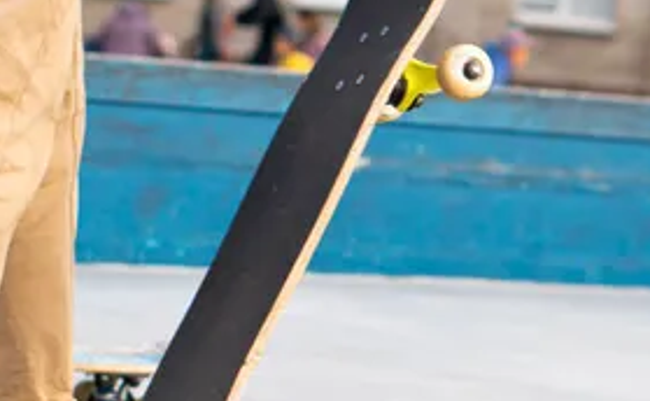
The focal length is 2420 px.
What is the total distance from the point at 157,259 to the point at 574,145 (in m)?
1.54

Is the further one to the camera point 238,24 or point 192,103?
point 238,24

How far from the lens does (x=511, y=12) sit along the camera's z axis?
1207 inches

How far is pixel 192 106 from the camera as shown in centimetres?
787

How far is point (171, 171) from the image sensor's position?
785cm

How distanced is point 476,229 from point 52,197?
5.54 m

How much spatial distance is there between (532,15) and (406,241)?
76.7ft

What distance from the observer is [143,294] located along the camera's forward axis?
6738mm

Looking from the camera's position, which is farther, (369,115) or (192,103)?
(192,103)

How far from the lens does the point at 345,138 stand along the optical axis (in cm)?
261

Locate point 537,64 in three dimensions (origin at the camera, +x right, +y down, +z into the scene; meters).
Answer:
(2.70, -1.74, 31.08)

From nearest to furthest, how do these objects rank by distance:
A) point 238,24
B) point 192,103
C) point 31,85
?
point 31,85
point 192,103
point 238,24

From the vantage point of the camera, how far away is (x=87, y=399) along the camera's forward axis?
4335mm

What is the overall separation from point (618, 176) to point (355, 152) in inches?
231

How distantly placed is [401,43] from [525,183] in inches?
224

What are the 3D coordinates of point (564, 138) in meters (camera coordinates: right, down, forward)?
(0.82, -0.21, 8.33)

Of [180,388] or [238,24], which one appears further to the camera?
[238,24]

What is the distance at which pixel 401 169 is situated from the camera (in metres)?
8.13

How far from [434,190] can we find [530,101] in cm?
45

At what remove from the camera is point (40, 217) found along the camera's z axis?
9.01 ft

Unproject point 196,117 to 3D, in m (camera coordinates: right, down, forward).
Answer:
(-0.42, -0.27, 7.88)

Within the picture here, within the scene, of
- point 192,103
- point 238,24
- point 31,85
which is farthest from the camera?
point 238,24

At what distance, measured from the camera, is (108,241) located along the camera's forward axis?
777 cm
